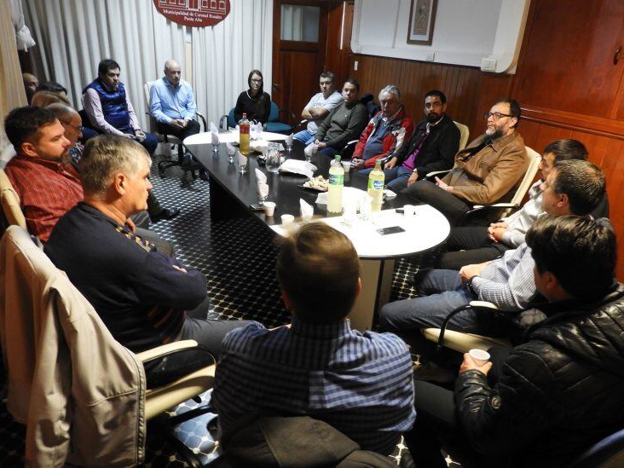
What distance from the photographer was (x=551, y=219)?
4.07ft

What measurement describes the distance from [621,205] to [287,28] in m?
4.92

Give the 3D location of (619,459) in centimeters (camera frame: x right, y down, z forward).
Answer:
(72, 53, 102)

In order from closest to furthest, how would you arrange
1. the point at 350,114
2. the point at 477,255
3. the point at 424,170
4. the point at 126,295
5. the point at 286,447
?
the point at 286,447 < the point at 126,295 < the point at 477,255 < the point at 424,170 < the point at 350,114

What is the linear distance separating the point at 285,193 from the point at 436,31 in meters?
3.06

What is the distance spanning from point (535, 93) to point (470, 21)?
1.18 m

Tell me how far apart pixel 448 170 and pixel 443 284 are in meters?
1.68

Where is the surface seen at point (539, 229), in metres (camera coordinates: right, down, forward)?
(0.65, -0.01, 1.25)

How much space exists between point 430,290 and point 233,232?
6.26 feet

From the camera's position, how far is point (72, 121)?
2.71 metres

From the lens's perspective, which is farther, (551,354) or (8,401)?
(8,401)

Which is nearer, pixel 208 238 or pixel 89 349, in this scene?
pixel 89 349

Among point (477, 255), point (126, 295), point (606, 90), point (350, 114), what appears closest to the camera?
point (126, 295)

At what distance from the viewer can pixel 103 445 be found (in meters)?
1.27

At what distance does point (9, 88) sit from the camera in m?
2.53

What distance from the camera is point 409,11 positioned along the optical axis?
486 cm

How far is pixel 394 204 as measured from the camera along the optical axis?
101 inches

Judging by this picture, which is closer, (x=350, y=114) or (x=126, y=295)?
(x=126, y=295)

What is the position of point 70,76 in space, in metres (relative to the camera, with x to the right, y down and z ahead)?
(-2.82, -1.84, 5.16)

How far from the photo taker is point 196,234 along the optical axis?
3.56 metres

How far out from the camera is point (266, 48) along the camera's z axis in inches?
240

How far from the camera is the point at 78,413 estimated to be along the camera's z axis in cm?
123

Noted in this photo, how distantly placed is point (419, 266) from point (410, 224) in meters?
1.01
